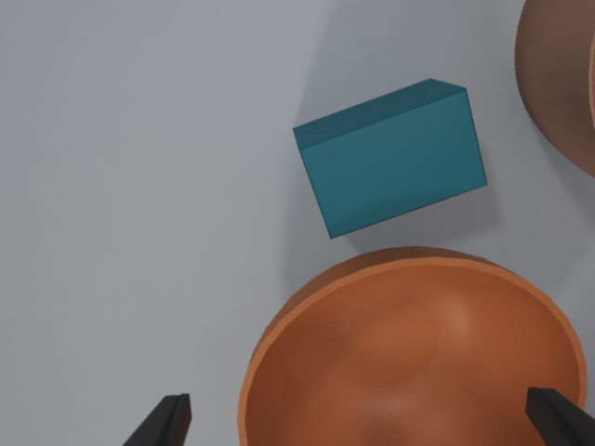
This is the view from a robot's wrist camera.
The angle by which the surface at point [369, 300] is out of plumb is 89°.
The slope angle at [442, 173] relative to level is 0°.
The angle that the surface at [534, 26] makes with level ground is 82°.
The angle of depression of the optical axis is 69°.
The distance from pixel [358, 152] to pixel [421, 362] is 0.129 m.
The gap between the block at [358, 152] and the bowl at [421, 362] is 0.010 m.
